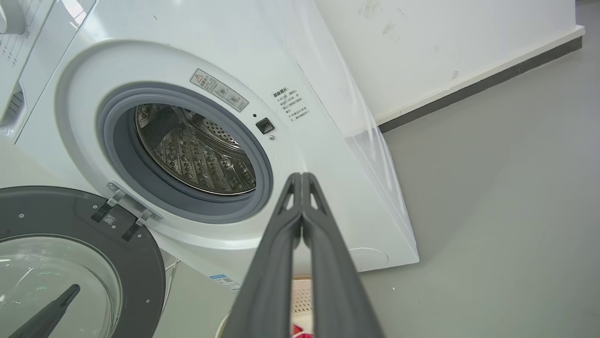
Find out if the surface at (403,228) is farther than 10 inches from the camera
Yes or no?
=> Yes
Depth-wise, which is further back, the surface at (200,198) or the surface at (471,297)?
=> The surface at (200,198)
Which sits further from the lens, the surface at (513,237) or the surface at (447,230)?
=> The surface at (447,230)
